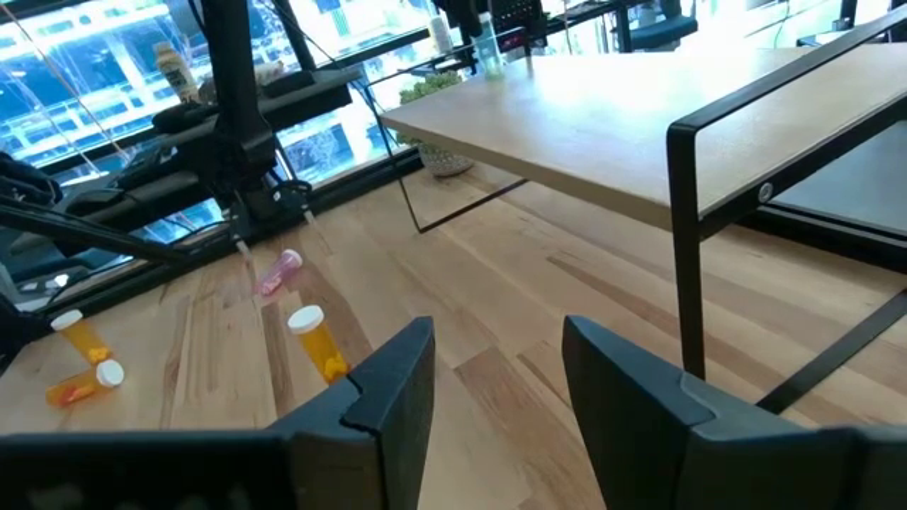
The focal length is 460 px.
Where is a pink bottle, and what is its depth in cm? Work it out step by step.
Pixel: (288, 264)
Endpoints: (258, 292), (296, 254)
Apparent size = √((296 - 258)² + (292 - 254)²) = 54 px
Physical size ≈ 6.3 cm
Depth = focal length · physical size / apparent size = 460 · 6.3 / 54 = 53.7 cm
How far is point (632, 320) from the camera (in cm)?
33.2
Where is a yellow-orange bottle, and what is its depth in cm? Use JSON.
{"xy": [306, 323], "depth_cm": 34.3}
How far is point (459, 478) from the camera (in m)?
0.265
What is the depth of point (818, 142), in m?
0.177
